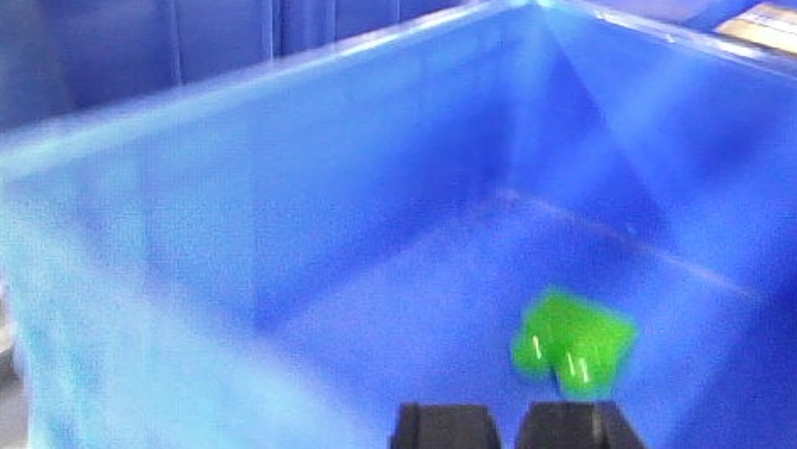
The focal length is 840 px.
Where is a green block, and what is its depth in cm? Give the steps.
Location: (571, 338)
Edges: (523, 322), (619, 369)
Size in pixels = √((619 - 523)² + (369 - 322)²) = 107 px
Actual size ≈ 6.4 cm
Depth = focal length · actual size / size in pixels = 840 · 6.4 / 107 = 50.2 cm
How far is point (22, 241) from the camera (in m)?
0.294
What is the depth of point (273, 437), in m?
0.260
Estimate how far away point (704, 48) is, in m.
0.565
